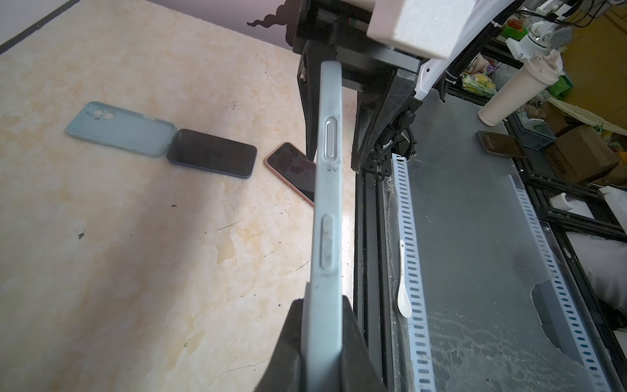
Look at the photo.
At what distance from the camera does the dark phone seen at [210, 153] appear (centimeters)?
I'd estimate 41.2 centimeters.
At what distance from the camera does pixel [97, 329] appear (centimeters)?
I'd estimate 26.8 centimeters.
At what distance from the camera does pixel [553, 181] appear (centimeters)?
I'd estimate 64.0 centimeters.
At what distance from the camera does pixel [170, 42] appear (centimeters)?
I'd estimate 53.2 centimeters.
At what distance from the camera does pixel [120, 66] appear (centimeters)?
I'd estimate 46.1 centimeters.
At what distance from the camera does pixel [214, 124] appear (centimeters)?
I'd estimate 45.3 centimeters.
